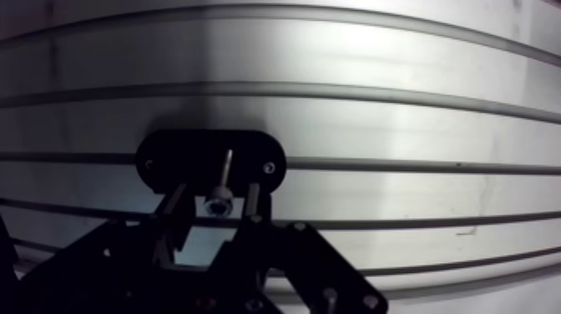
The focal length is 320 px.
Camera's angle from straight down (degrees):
21
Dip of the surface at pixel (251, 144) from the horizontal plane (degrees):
16
